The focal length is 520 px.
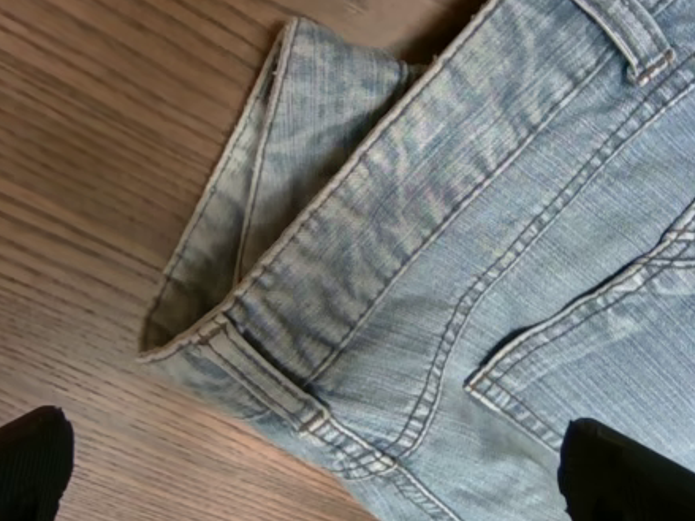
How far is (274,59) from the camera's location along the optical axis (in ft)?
0.570

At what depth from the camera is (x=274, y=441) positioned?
213 mm

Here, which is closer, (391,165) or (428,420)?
(391,165)

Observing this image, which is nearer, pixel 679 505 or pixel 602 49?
pixel 679 505

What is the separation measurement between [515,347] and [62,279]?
183mm

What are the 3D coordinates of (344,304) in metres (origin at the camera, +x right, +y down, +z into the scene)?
(-0.002, 0.018, 0.205)

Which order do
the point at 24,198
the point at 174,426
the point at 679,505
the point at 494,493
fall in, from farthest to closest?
the point at 494,493, the point at 174,426, the point at 24,198, the point at 679,505

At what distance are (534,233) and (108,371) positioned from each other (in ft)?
0.580

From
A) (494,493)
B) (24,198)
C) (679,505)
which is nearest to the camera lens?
(679,505)

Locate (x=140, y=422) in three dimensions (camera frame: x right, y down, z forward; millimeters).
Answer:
(-85, 66, 205)

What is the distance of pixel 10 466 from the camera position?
7.5cm

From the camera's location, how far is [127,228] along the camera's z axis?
0.600 ft

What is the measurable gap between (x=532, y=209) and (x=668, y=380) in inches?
4.32

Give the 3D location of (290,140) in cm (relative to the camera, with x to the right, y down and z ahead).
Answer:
(-2.1, -4.3, 18.3)

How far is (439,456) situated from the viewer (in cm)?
23.0

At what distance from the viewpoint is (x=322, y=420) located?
0.214m

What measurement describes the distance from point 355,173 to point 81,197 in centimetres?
9.8

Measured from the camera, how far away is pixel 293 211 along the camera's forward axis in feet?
0.622

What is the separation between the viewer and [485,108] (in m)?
0.188

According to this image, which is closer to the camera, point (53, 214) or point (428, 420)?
point (53, 214)

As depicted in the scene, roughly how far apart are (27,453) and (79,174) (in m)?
0.121

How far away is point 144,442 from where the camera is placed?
20.8 cm

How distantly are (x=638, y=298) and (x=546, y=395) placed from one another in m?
0.056
